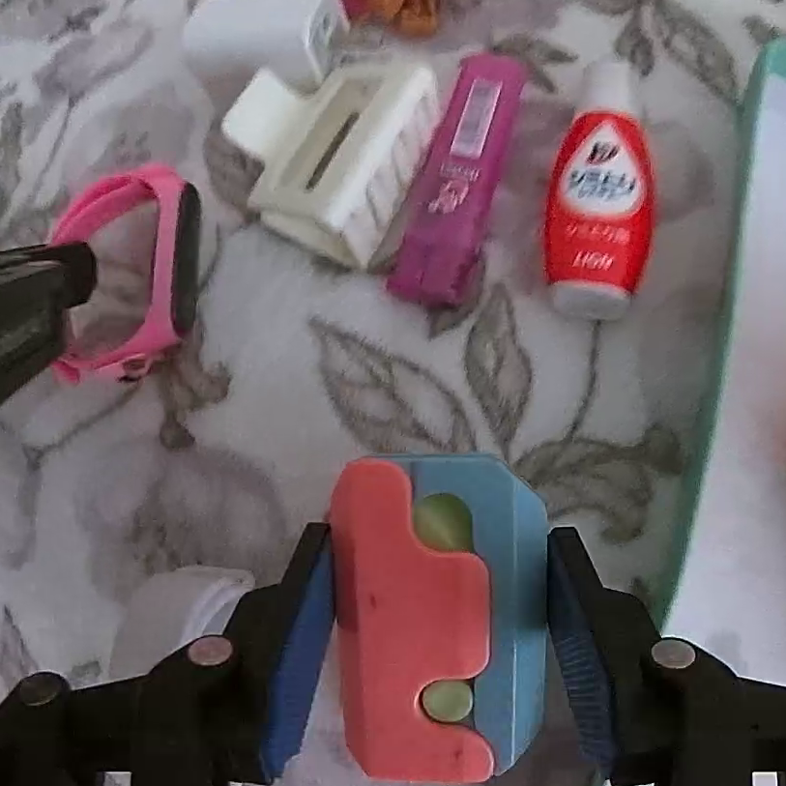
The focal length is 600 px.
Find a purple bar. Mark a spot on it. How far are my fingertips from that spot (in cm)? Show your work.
Where the fingertips would meet: pixel (439, 547), depth ≈ 12.9 cm
Purple bar: pixel (452, 192), depth ≈ 15.1 cm
Ahead = object depth - fingertip depth = 15.1 - 12.9 = 2.2 cm
Right of the fingertips ≈ 0.4 cm
Down from the fingertips ≈ -8.6 cm
Distance = sqrt(ahead^2 + right^2 + down^2) = sqrt(2.2^2 + 0.4^2 + (-8.6)^2) = 8.9 cm
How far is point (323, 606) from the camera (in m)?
0.100
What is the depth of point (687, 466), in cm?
13.8
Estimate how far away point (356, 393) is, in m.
0.154
